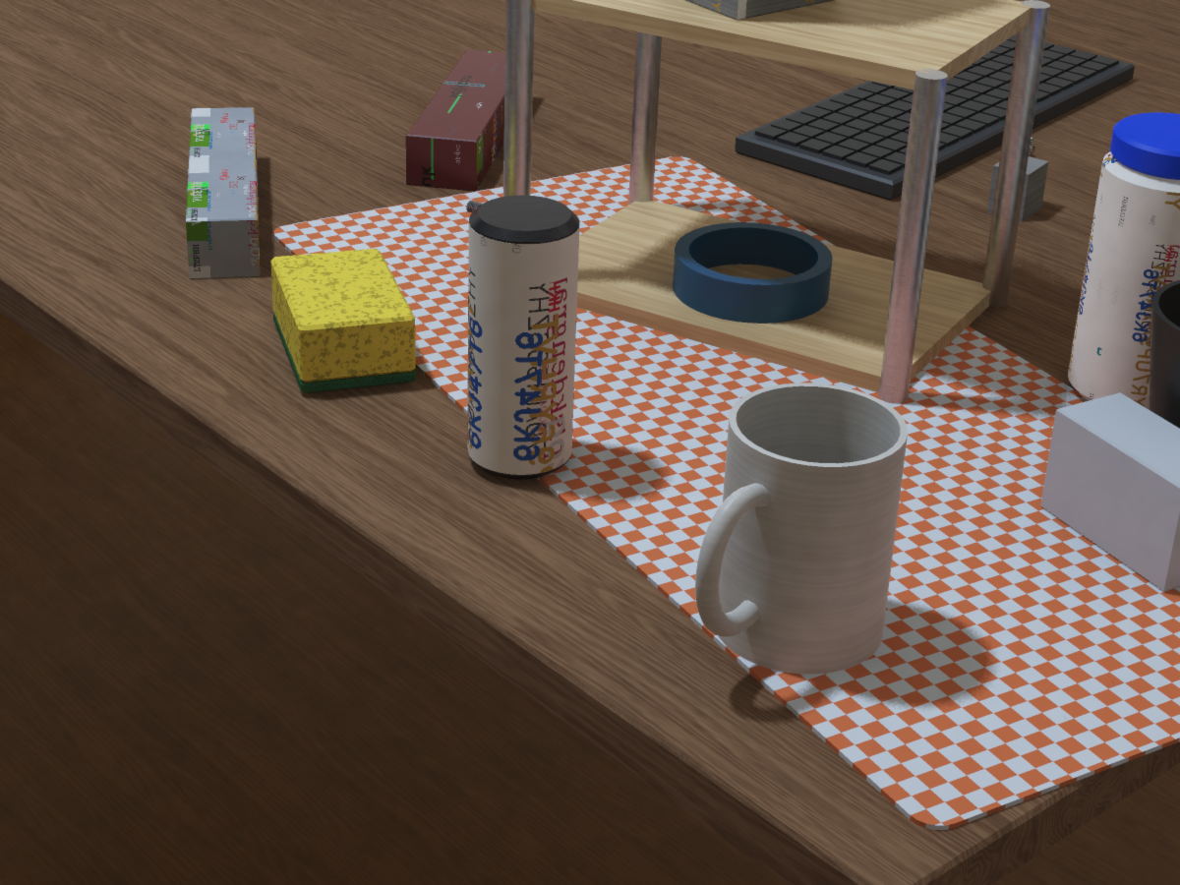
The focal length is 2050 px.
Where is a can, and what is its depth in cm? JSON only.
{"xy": [521, 335], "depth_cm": 98.0}
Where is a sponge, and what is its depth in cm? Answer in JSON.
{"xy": [342, 321], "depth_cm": 108.5}
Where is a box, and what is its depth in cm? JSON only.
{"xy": [460, 126], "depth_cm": 137.2}
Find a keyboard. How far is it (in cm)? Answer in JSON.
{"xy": [878, 118], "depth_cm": 147.2}
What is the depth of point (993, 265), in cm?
121.4
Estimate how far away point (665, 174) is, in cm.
140.0
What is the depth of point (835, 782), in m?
0.821
